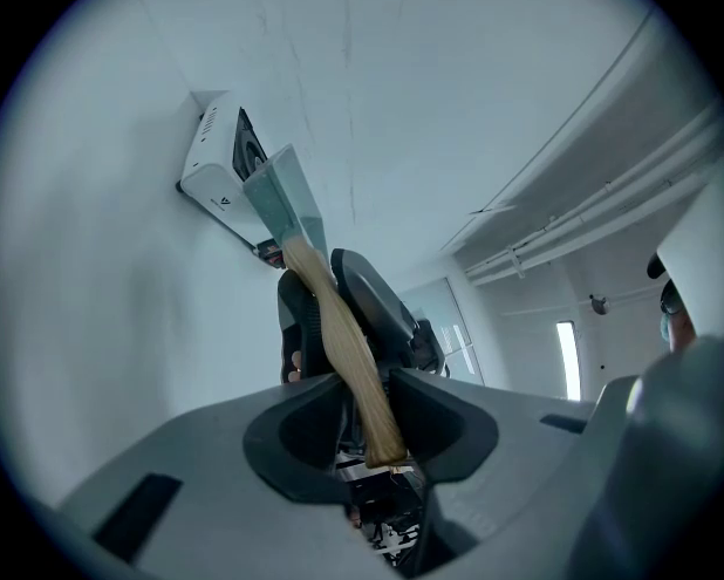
Question: Estimate the camera's range to the spot at [506, 308]. A rough figure will do.
Answer: 84 inches.

Question: Of the spot at [477, 360] and the spot at [374, 252], which one is farther from the camera?
Answer: The spot at [477, 360].

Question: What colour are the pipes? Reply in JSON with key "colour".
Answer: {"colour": "white"}

Question: Determine whether the spot at [470, 338] is positioned at a distance of less than 50 inches from the camera.
Answer: Nope.

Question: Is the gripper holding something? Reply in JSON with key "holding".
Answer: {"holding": true}

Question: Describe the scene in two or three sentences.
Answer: A gripper with dark fingers holds a brush-like or spatula-like tool that has a wooden handle and a translucent, pale greenish end. Behind it are pale walls or ceiling, a white box-shaped device with a dark round part, and white pipes running along the right. A bright narrow strip of light is visible at the right.

Question: In this photo, does the wooden handle @ [341, 340] lie less than 2.1 inches from the point the shot was taken from?
Answer: Nope.

